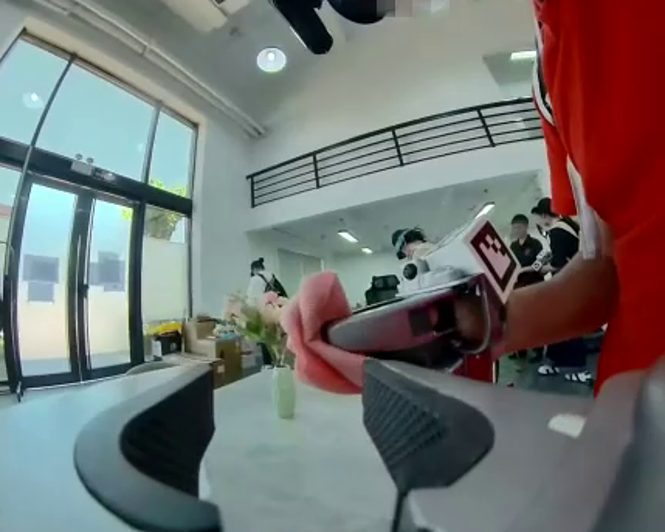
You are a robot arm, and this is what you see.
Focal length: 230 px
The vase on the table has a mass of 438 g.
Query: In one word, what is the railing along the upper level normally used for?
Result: Safety
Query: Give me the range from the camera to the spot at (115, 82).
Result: Around 2.07 m.
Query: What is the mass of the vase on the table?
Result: 438 g
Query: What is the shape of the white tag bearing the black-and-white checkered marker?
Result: Roughly square
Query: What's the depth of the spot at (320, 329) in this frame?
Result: 0.16 m from the camera.
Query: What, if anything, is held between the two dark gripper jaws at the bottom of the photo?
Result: The two dark jaws are open and are not holding anything.
